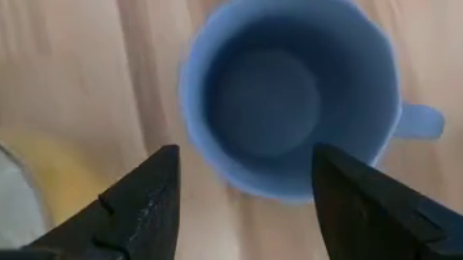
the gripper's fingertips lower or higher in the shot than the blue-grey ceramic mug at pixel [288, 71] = lower
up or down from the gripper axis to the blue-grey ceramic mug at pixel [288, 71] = down
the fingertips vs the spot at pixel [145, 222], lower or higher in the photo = higher
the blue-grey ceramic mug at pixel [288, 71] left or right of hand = right
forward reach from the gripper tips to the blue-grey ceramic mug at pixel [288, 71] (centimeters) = 15.2
